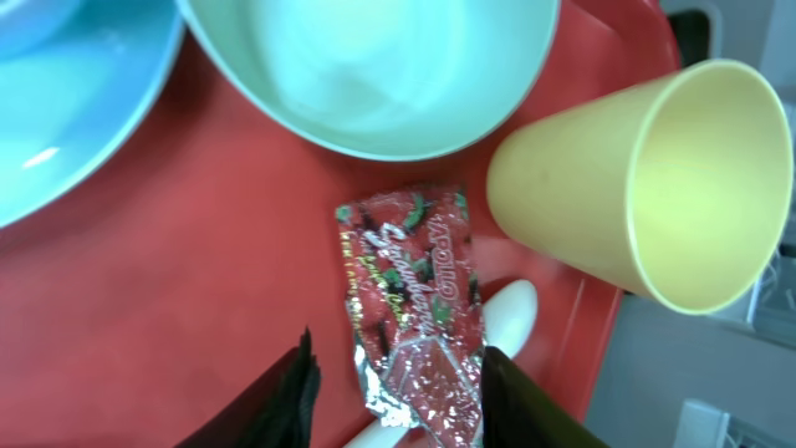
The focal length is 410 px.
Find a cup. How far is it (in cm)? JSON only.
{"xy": [615, 187], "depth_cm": 11.1}
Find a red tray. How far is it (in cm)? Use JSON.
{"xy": [172, 271], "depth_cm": 14.6}
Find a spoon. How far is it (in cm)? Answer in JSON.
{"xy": [510, 309], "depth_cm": 19.1}
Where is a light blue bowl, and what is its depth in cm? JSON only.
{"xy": [81, 86], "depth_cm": 12.7}
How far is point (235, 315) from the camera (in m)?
0.16
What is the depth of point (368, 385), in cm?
16.7
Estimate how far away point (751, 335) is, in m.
0.17
